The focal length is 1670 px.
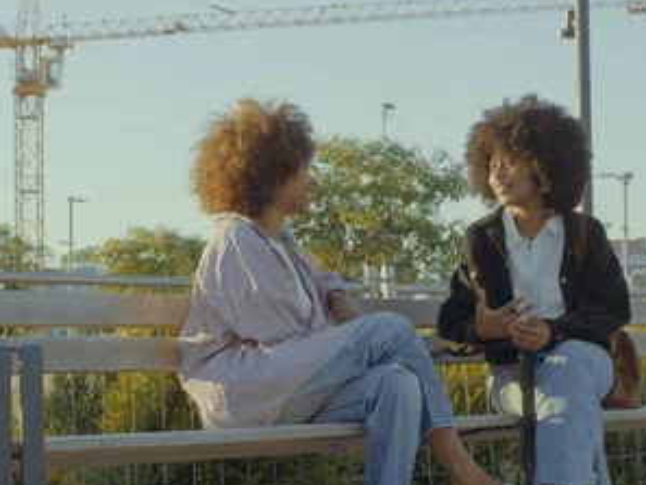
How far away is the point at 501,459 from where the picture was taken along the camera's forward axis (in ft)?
26.7

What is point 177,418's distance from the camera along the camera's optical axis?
23.0 feet

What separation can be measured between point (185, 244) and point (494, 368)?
4844cm

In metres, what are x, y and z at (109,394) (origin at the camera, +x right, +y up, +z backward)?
(-0.87, -0.63, -6.91)

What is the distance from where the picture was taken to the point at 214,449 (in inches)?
186

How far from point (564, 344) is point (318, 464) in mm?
1835

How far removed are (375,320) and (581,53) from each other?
12591 mm

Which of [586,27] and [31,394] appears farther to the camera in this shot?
[586,27]

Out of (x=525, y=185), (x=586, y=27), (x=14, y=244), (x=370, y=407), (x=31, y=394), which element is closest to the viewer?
(x=31, y=394)

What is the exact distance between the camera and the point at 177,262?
51.9 metres

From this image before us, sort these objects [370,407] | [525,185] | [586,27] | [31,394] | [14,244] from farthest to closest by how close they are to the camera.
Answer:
[14,244] → [586,27] → [525,185] → [370,407] → [31,394]

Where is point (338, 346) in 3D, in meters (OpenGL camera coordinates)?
(0.05, -0.32, -5.09)

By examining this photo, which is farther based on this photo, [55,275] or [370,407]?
[55,275]

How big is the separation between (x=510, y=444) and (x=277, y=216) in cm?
309

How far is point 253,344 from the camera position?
522cm

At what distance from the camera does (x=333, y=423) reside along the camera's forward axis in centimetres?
516

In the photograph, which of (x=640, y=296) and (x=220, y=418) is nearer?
(x=220, y=418)

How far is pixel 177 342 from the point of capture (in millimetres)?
5364

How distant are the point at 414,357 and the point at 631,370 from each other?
117 centimetres

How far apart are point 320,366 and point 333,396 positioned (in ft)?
0.47

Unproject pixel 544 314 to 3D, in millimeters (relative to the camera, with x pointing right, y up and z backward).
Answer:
(780, -252, -5837)

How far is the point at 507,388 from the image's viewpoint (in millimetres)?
5804

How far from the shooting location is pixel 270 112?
560 cm
